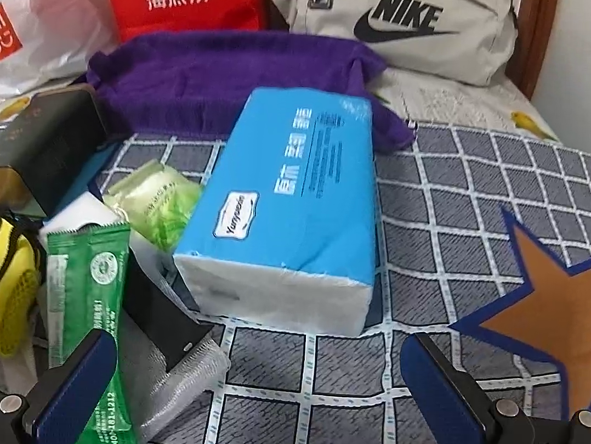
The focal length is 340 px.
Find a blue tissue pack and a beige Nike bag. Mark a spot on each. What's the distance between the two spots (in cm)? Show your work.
Blue tissue pack: pixel (276, 247), depth ≈ 14.0 cm
Beige Nike bag: pixel (425, 17), depth ≈ 32.3 cm
Difference across the image ≈ 34.8 cm
Depth difference = 32.3 - 14.0 = 18.3 cm
Total distance = √(difference across the image² + depth difference²) = √(34.8² + 18.3²) = 39.3 cm
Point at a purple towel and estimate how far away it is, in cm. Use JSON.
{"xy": [191, 84], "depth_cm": 35.6}
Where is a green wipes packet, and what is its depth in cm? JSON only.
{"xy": [87, 262], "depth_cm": 15.9}
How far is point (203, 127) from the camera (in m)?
0.281
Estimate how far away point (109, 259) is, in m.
0.158
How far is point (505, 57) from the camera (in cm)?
34.7
